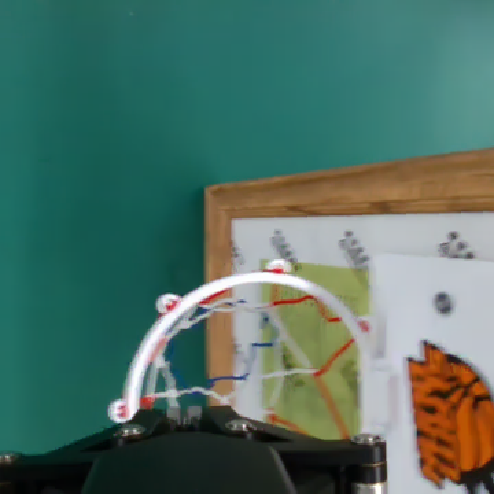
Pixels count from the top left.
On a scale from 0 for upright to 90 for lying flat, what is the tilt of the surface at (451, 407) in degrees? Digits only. 21
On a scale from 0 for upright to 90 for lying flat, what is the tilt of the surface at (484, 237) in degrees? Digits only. 21
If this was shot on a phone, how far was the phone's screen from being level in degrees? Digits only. 9
